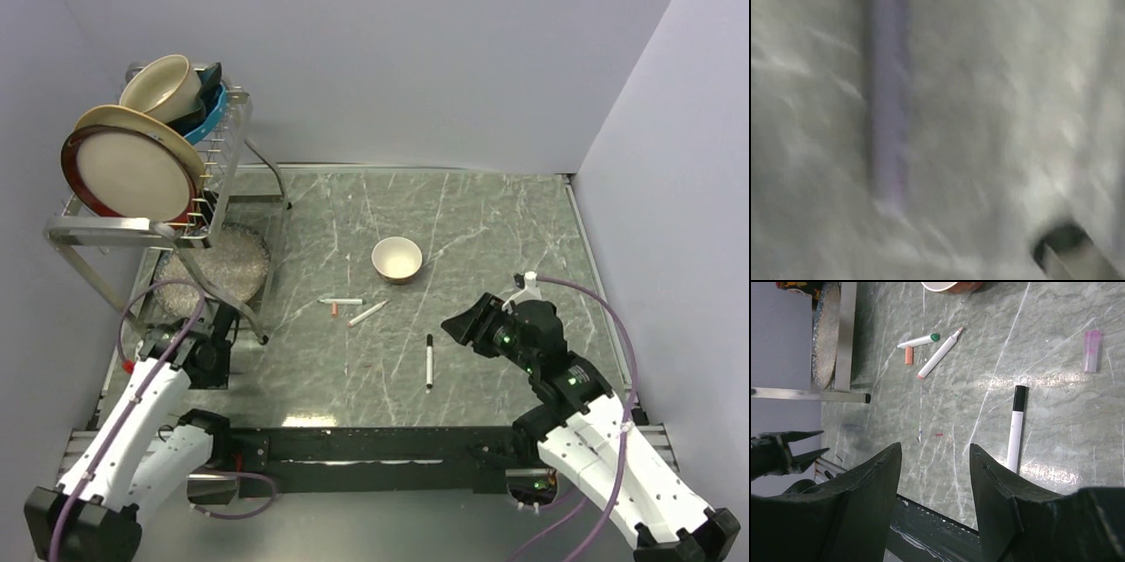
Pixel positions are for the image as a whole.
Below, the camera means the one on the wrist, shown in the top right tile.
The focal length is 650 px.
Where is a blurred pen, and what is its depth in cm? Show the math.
Pixel: (889, 39)
Endpoints: (866, 36), (907, 36)
Apparent size = 907 - 866 = 41 px
Real size ≈ 1.3 cm
Distance = focal length * real size / apparent size = 650 * 1.3 / 41 = 20.6 cm
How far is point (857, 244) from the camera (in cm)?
23.6
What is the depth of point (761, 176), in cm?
21.2
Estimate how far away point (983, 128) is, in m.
0.23
